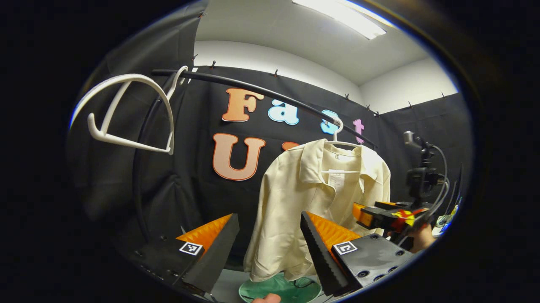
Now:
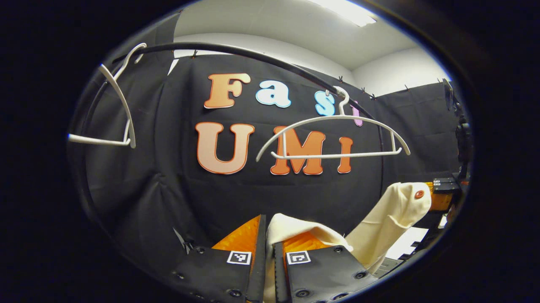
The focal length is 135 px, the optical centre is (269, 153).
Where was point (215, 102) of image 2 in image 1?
[232, 116]
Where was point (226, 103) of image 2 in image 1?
[242, 117]
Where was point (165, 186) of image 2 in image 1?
[179, 186]
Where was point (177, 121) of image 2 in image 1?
[195, 129]
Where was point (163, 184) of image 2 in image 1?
[177, 185]
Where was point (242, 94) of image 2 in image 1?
[256, 109]
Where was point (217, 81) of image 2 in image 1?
[234, 96]
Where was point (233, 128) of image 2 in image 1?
[246, 140]
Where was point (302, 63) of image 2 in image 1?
[311, 79]
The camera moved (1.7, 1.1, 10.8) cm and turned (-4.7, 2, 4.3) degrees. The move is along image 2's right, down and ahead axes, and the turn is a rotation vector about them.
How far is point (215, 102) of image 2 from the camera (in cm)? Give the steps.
In image 1: (232, 116)
Lens distortion: too large to triangulate
Depth by eye ~ 69.1 cm
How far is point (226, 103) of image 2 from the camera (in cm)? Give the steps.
In image 1: (242, 117)
Lens distortion: too large to triangulate
Depth by eye ~ 70.5 cm
